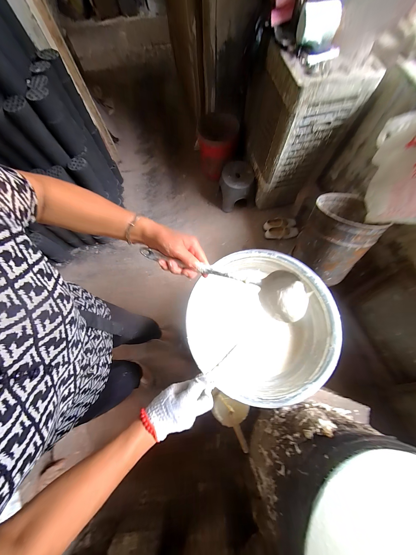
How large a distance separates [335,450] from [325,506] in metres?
0.093

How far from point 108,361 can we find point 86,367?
0.095m

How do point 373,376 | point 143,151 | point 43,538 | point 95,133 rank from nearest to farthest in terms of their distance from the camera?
point 43,538 → point 373,376 → point 95,133 → point 143,151

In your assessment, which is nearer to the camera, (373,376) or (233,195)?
(373,376)

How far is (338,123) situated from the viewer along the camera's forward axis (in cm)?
103.4

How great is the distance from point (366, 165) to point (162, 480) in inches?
86.00

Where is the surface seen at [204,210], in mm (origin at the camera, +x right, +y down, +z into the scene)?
(-28, -570, 1659)

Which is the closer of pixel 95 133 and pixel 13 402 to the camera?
pixel 13 402

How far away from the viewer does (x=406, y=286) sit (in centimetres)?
99.6

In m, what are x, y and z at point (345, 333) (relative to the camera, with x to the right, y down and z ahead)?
(0.938, 0.383, 1.329)

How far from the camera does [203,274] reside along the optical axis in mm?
400

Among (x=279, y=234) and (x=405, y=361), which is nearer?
(x=405, y=361)

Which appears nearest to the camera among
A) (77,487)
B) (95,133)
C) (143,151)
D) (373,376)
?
(77,487)

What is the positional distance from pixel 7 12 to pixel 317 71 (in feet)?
5.336

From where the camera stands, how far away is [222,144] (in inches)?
55.74

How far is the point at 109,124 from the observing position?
6.910 feet

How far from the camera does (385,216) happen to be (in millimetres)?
549

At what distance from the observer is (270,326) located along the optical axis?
82.3 cm

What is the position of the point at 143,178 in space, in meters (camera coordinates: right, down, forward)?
(-0.597, -0.917, 1.798)

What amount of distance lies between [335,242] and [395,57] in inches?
34.93

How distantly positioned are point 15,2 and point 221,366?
6.918 feet

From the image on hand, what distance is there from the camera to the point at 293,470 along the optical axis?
0.458 m

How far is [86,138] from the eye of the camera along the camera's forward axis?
125.5cm
